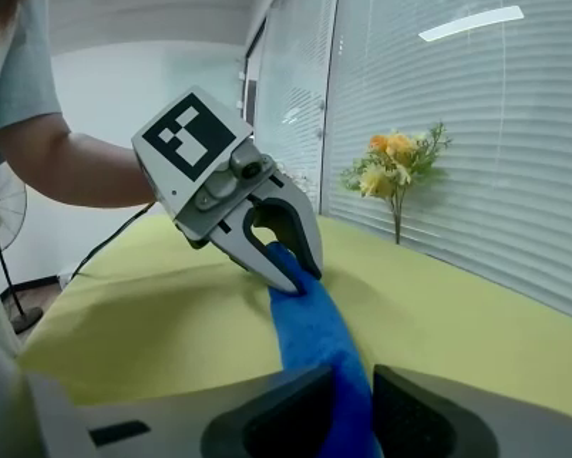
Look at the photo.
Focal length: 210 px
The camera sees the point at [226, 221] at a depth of 20.5 cm.
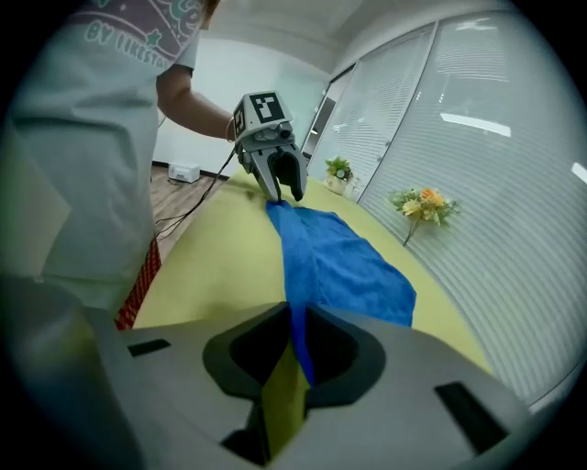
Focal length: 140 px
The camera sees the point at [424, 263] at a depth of 37.0 cm.
